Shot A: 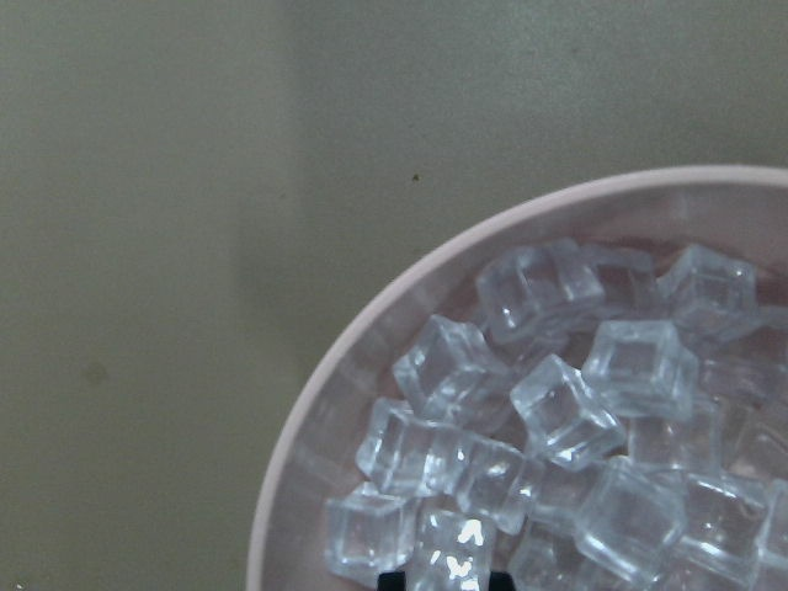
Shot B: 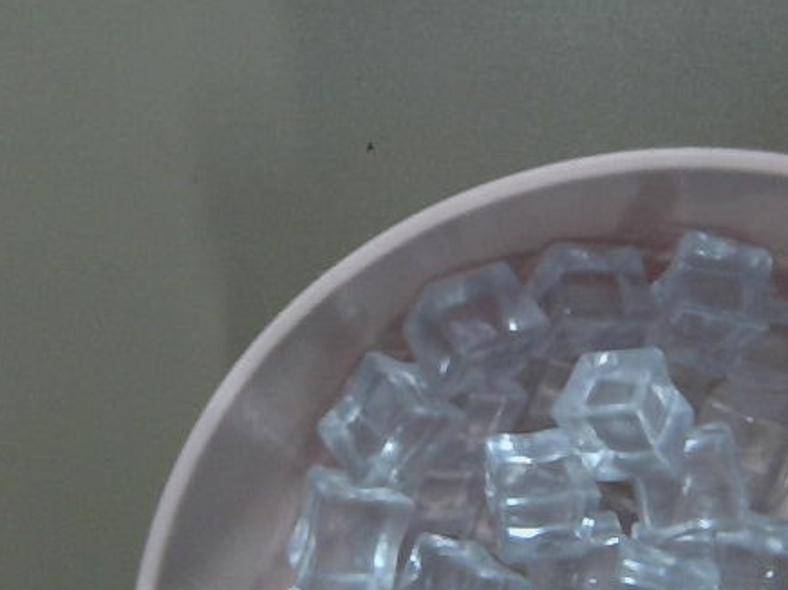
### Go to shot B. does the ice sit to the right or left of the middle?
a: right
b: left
a

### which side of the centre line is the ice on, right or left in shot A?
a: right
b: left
a

